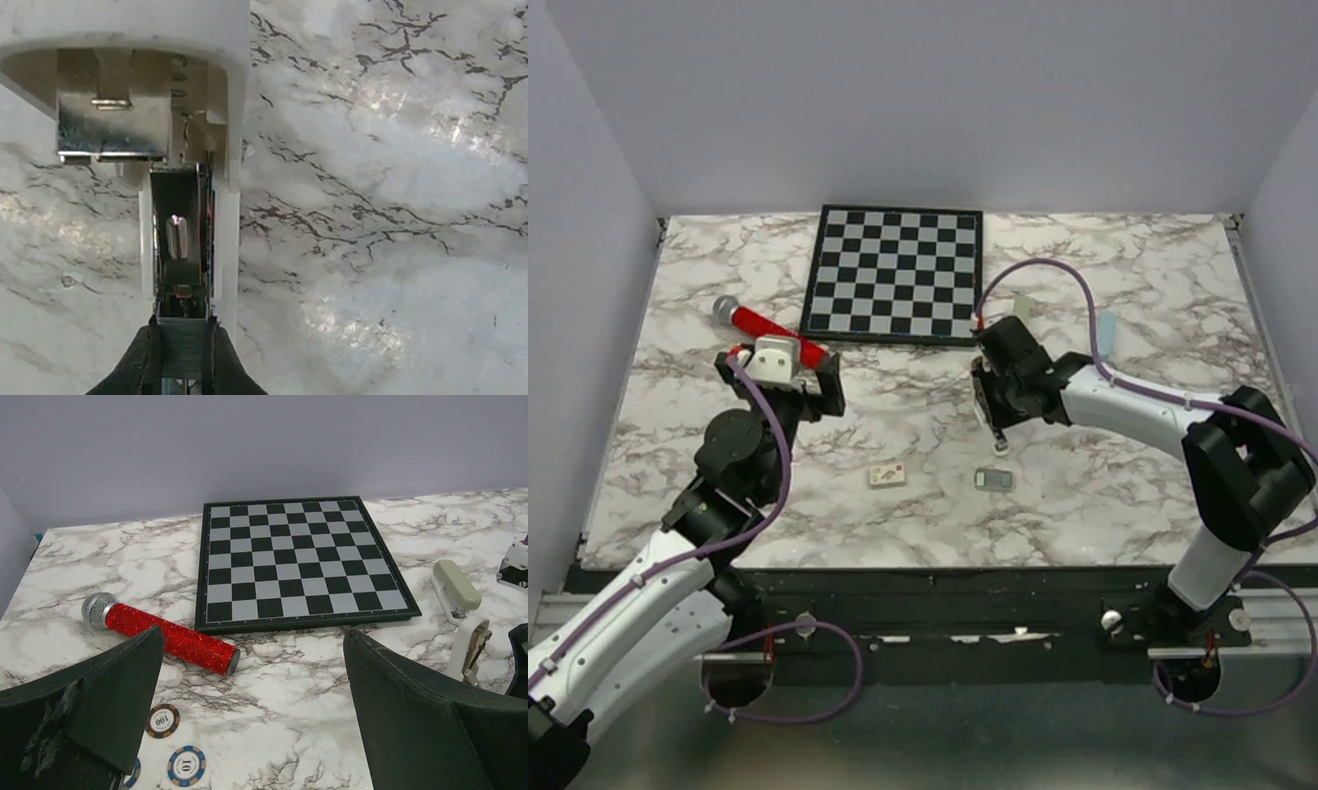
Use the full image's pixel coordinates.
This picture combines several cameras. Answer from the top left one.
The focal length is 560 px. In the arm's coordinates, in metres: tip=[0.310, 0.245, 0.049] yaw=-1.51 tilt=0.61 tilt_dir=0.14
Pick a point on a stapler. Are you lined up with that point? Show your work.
Stapler: pixel (114, 10)
Where the gripper would land if lowered straight down: (186, 341)
Offset right in the image ≈ 0.003 m
Offset up in the image ≈ 0.067 m
Image right, in the arm's axes = (cos(yaw), sin(yaw)) = (cos(-1.51), sin(-1.51)) = (0.061, -0.998)
Image up, in the arm's axes = (-sin(yaw), cos(yaw)) = (0.998, 0.061)
Move = offset right × image right + offset up × image up = 0.003 × (0.061, -0.998) + 0.067 × (0.998, 0.061) = (0.067, 0.001) m
Target = tip + move = (0.310, 0.245) + (0.067, 0.001) = (0.377, 0.246) m
Length of the move = √(0.067² + 0.001²) = 0.067 m
Lined up (within 0.02 m)? 0.067 ≥ 0.02, so no
